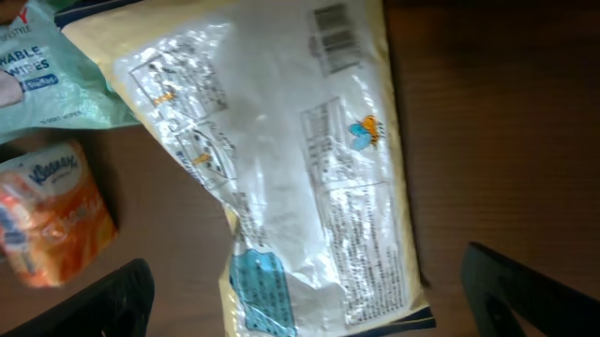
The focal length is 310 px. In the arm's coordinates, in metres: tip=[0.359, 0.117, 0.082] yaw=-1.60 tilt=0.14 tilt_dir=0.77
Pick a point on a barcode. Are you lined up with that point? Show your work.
Barcode: pixel (334, 24)
Going straight down, the gripper lands at: (309, 204)
Offset right in the image ≈ 0.009 m
Offset up in the image ≈ 0.078 m
Image right, in the arm's axes = (cos(yaw), sin(yaw)) = (cos(-1.60), sin(-1.60)) = (-0.029, -1.000)
Image up, in the arm's axes = (-sin(yaw), cos(yaw)) = (1.000, -0.029)
Move = offset right × image right + offset up × image up = 0.009 × (-0.029, -1.000) + 0.078 × (1.000, -0.029) = (0.078, -0.011) m
Goal = tip + move = (0.359, 0.117) + (0.078, -0.011) = (0.437, 0.106) m
Length of the move = √(0.078² + (-0.011)²) = 0.079 m
Lined up (within 0.02 m)? 0.079 ≥ 0.02, so no
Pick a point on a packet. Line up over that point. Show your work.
Packet: pixel (57, 227)
Going straight down, the gripper lands at: (309, 204)
Offset right in the image ≈ -0.136 m
Offset up in the image ≈ -0.021 m
Image right, in the arm's axes = (cos(yaw), sin(yaw)) = (cos(-1.60), sin(-1.60)) = (-0.029, -1.000)
Image up, in the arm's axes = (-sin(yaw), cos(yaw)) = (1.000, -0.029)
Move = offset right × image right + offset up × image up = -0.136 × (-0.029, -1.000) + (-0.021) × (1.000, -0.029) = (-0.017, 0.137) m
Goal = tip + move = (0.359, 0.117) + (-0.017, 0.137) = (0.342, 0.254) m
Length of the move = √((-0.017)² + 0.137²) = 0.138 m
Lined up to begin with (within 0.02 m)? 0.138 ≥ 0.02, so no
